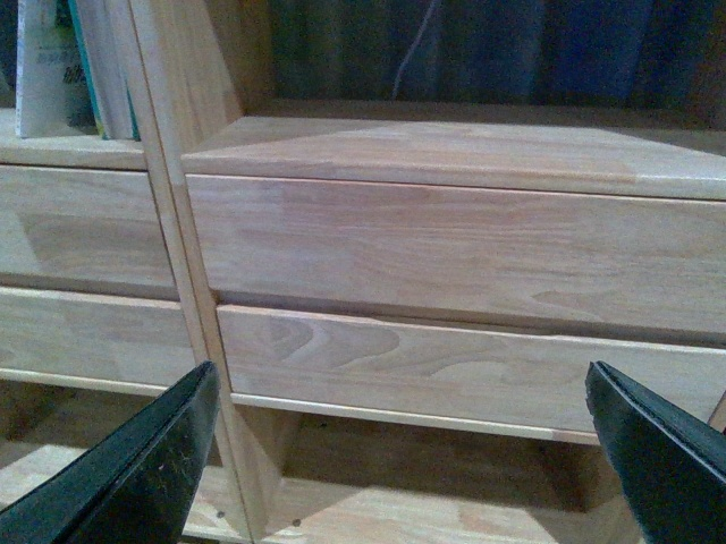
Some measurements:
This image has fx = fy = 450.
Give the along-axis distance from the fingertip plane to the shelf board at [571, 150]. Report lengths in cm. Tell me briefly.
Answer:
35.2 cm or so.
hmm, the shelf board at [571, 150]... left of my hand or right? Tell me briefly.
Answer:
Right, judging by the image.
